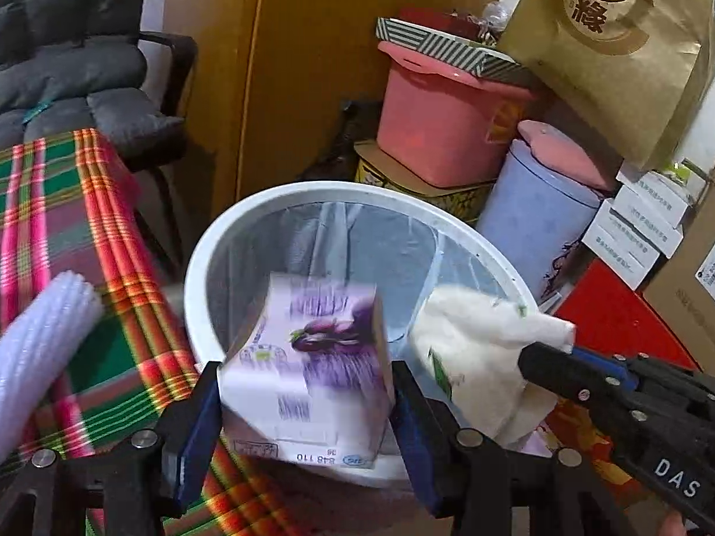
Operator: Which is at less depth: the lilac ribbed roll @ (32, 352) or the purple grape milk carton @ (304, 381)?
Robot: the purple grape milk carton
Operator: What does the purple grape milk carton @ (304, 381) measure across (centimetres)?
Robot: 5.0 centimetres
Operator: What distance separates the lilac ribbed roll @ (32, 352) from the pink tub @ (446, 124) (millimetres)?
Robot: 557 millimetres
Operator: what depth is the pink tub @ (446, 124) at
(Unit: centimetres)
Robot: 48.2 centimetres
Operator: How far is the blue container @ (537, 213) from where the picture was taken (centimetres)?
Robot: 46.1 centimetres
